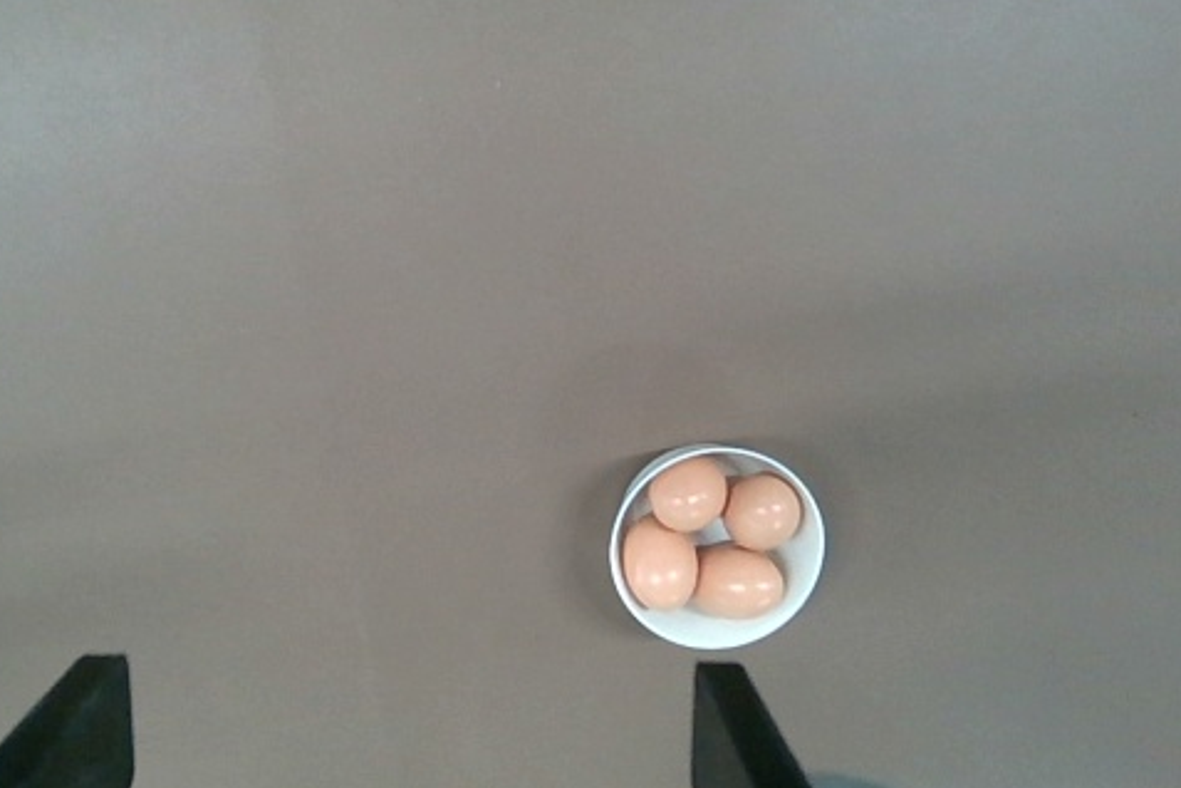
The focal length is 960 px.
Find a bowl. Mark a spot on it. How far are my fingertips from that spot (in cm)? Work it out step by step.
Where the fingertips would meet: at (420, 682), depth ≈ 16.4 cm
Bowl: at (800, 558), depth ≈ 53.3 cm
Forward = object depth - fingertip depth = 53.3 - 16.4 = 36.9 cm
Right of the fingertips ≈ 18.8 cm
Down from the fingertips ≈ 6.6 cm
Total distance = √(forward² + right² + down²) = √(36.9² + 18.8² + 6.6²) = 41.9 cm
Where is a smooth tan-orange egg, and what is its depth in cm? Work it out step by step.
Position in the image: (684, 491)
Edges: (653, 514), (726, 478)
Span in the image = √((726 - 653)² + (514 - 478)²) = 81 px
True span ≈ 4.5 cm
Depth = focal length · true span / span in the image = 960 · 4.5 / 81 = 53.3 cm
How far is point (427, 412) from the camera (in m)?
0.561
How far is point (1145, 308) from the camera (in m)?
0.545
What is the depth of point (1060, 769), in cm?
58.9
